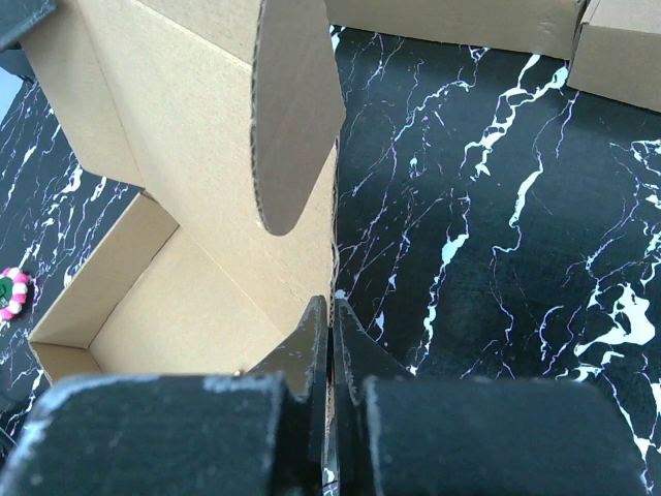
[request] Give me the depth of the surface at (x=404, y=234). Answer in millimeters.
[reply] About 335 millimeters
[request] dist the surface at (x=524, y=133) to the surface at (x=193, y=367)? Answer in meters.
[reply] About 0.346 meters
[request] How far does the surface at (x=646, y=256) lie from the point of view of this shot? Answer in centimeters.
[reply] About 26.8 centimeters
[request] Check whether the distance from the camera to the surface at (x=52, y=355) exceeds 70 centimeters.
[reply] No
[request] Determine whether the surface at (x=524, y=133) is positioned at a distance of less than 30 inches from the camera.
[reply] Yes
